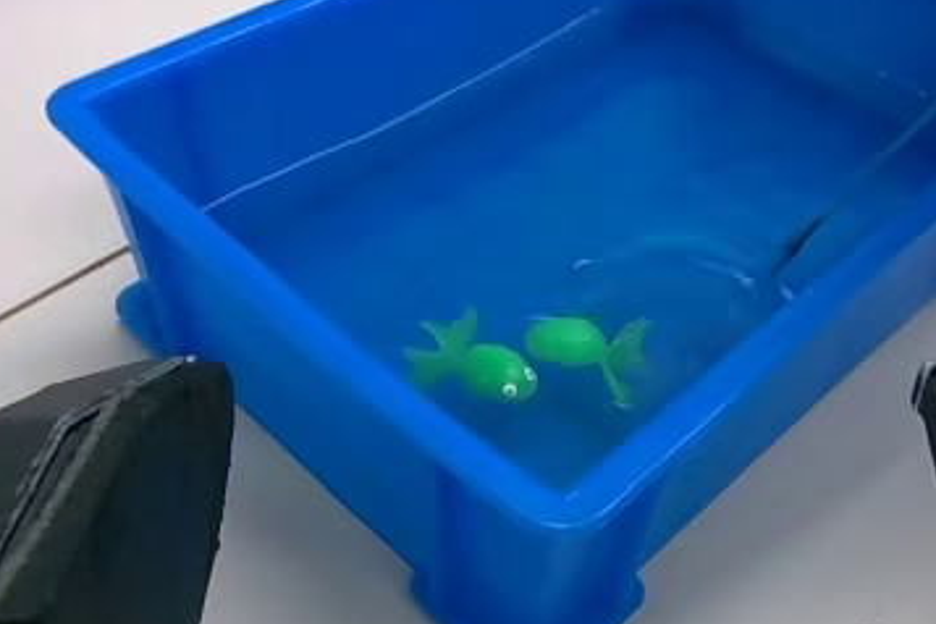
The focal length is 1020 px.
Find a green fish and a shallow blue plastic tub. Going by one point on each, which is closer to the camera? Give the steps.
Green fish: at (567, 342), depth ≈ 27.6 cm
Shallow blue plastic tub: at (580, 106), depth ≈ 35.9 cm
Depths: 27.6 < 35.9
Closer: green fish
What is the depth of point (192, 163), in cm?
28.5
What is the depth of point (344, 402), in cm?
21.3
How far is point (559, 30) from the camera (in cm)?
36.5
